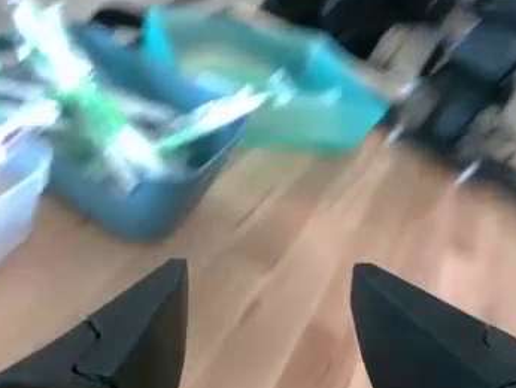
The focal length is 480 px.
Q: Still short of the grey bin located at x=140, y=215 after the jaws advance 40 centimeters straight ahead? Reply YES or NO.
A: NO
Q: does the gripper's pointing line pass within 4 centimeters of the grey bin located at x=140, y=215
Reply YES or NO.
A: NO
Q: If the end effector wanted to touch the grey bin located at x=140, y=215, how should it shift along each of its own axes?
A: left by 7.0 centimeters; down by 6.8 centimeters; forward by 22.1 centimeters
